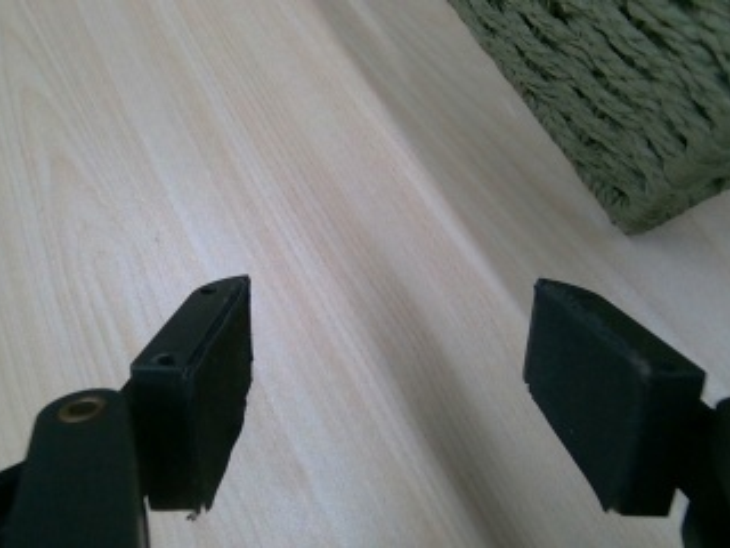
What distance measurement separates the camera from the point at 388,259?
170 mm

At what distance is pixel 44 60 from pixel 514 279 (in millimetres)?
224

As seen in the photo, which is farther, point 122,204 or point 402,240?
point 122,204

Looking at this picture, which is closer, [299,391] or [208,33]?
[299,391]

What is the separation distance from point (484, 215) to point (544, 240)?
2.1 cm

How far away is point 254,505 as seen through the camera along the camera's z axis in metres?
0.16

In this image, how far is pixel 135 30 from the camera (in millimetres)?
212

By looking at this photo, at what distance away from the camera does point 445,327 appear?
162 millimetres

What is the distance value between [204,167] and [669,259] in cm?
16.4

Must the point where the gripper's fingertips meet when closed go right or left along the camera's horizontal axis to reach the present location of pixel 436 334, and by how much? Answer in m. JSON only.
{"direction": "right", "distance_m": 0.020}

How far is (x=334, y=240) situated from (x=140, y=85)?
112 millimetres

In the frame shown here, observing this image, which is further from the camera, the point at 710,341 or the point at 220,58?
the point at 220,58

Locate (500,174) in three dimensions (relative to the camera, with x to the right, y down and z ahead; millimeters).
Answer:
(46, -34, 171)

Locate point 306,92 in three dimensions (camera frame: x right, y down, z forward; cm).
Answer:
(-2.3, -7.0, 19.0)

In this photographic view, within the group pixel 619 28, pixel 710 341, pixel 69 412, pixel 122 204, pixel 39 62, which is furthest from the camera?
pixel 39 62

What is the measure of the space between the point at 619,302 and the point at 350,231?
0.09 metres

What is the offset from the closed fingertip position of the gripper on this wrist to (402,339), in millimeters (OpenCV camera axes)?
(9, 13, 50)

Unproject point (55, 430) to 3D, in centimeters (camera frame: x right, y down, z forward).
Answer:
(-3.9, 2.0, 6.0)

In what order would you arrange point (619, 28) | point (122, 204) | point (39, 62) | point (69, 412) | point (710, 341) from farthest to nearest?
point (39, 62)
point (122, 204)
point (710, 341)
point (619, 28)
point (69, 412)

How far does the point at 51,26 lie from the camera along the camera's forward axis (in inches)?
8.68

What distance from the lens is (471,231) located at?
168mm

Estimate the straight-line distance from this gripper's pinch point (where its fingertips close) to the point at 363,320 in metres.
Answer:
0.05

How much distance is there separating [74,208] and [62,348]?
56 mm

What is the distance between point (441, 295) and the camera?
16.4 centimetres

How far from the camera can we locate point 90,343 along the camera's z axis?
17.9cm

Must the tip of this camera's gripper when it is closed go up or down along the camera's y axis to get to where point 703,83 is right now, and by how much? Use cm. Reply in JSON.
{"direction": "up", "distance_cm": 4.7}

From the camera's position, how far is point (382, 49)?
19.0 cm
